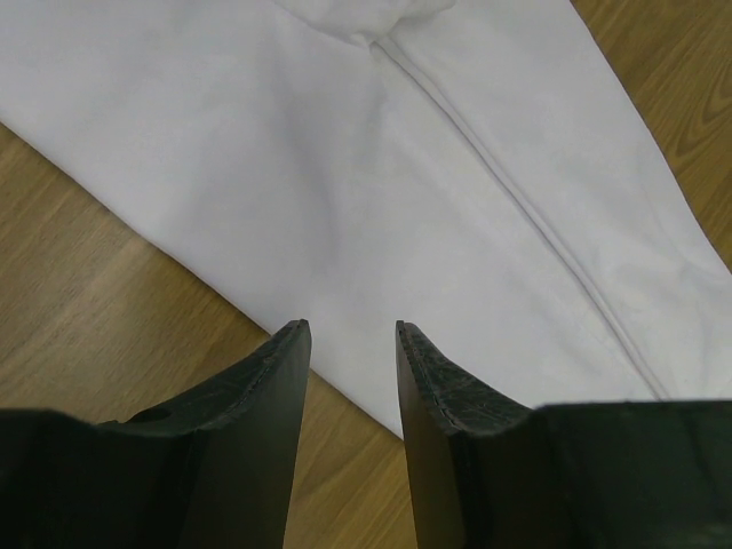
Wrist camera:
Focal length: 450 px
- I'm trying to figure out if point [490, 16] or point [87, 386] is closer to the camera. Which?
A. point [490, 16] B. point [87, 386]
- B. point [87, 386]
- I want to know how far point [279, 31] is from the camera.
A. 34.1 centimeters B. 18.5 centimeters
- B. 18.5 centimeters
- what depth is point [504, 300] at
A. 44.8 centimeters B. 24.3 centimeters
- B. 24.3 centimeters
